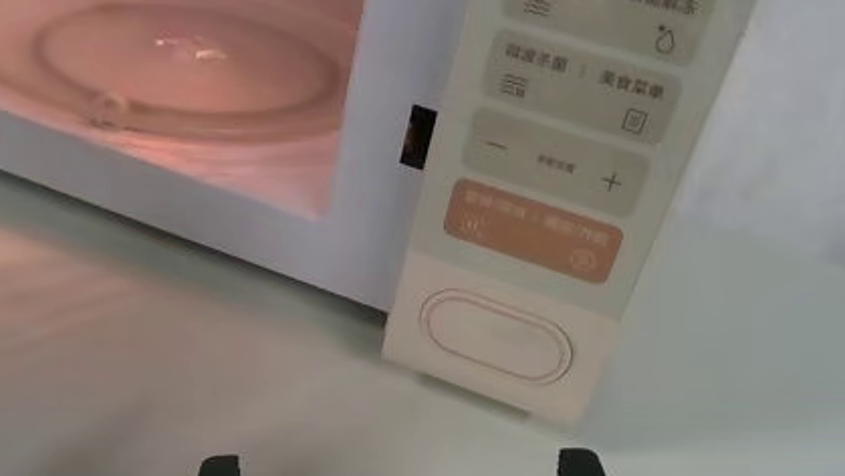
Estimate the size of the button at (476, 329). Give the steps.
True span ≈ 5.8 cm
Edges: (422, 310), (572, 363)
Span in the image = √((572 − 422)² + (363 − 310)²) = 159 px
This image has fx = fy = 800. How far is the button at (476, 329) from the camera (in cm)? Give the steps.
Distance from the camera = focal length × true span ÷ span in the image = 800 × 5.8 ÷ 159 = 29.2 cm
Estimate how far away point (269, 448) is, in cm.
28.2
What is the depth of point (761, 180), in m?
0.575
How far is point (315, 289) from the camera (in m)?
0.370
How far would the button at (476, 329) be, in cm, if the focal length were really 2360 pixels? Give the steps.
Distance from the camera = focal length × true span ÷ span in the image = 2360 × 5.8 ÷ 159 = 86.1 cm
